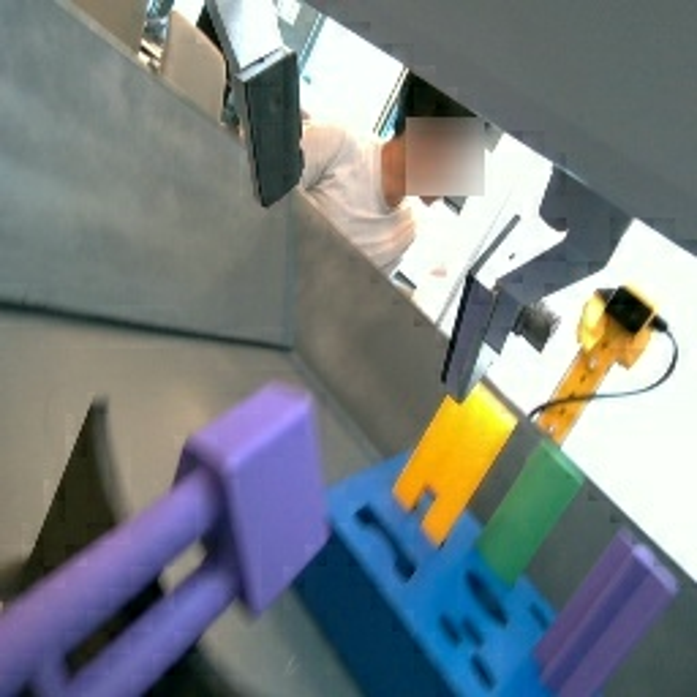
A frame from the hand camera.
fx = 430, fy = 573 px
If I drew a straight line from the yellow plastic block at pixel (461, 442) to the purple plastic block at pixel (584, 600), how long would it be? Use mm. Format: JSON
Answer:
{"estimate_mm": 123}
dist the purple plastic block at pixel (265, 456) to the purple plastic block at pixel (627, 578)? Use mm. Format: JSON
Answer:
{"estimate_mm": 279}
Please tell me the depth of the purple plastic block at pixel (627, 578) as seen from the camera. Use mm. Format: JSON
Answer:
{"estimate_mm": 290}
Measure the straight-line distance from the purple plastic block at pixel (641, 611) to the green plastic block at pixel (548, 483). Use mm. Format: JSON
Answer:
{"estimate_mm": 103}
